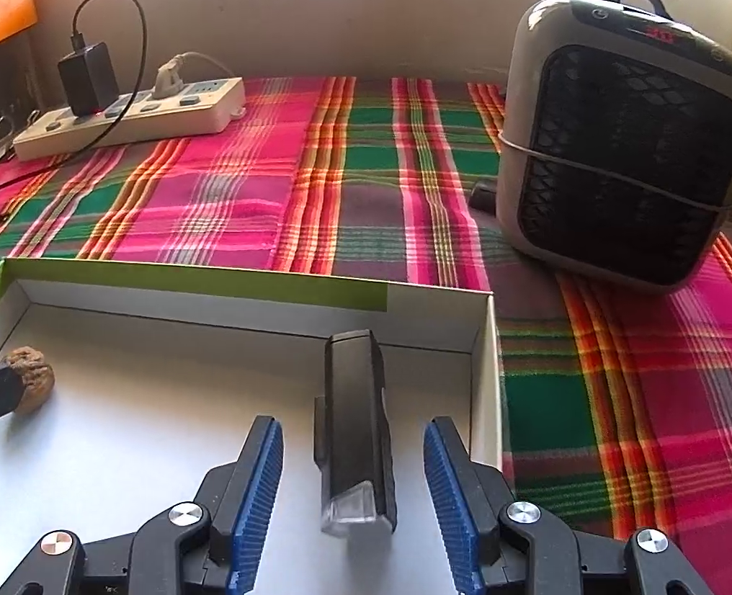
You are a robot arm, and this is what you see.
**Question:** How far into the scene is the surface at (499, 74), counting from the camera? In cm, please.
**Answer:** Roughly 42.0 centimeters.

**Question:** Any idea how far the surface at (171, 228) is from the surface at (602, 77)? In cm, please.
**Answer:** ~23.6 centimeters

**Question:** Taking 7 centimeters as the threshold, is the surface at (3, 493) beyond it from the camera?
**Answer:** Yes.

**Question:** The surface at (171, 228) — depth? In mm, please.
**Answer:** It's 242 millimeters away.

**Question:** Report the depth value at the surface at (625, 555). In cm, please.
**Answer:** The depth is 6.4 centimeters.

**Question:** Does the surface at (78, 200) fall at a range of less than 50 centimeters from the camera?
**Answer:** Yes.

